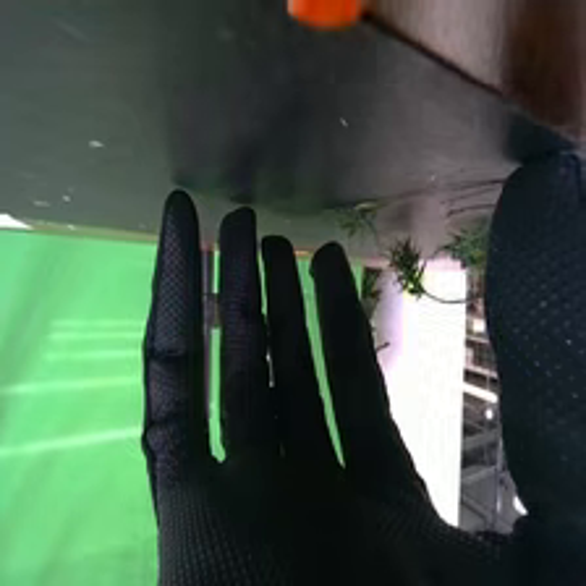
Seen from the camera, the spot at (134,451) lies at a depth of 102.0 cm.
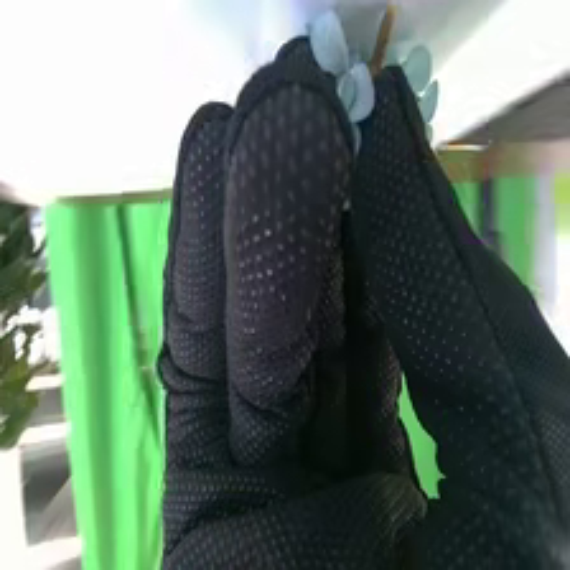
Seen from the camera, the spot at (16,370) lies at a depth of 205.1 cm.
